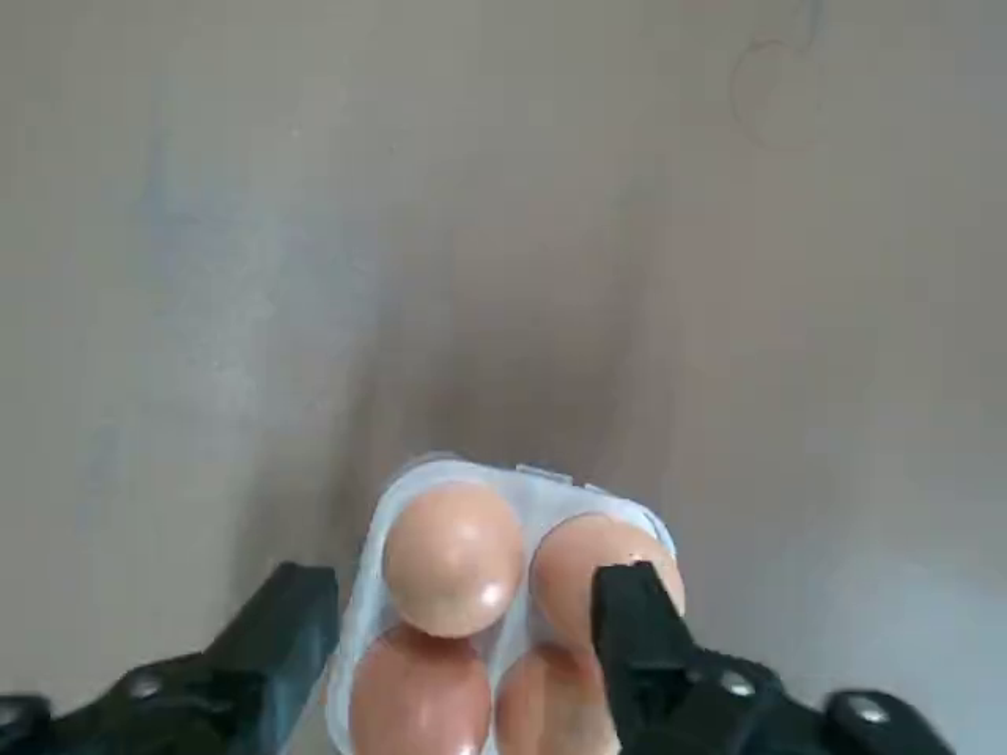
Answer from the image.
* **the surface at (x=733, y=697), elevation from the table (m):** 0.146
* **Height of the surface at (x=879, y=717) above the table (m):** 0.155
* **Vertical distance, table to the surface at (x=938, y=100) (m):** 0.000
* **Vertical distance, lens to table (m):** 0.223
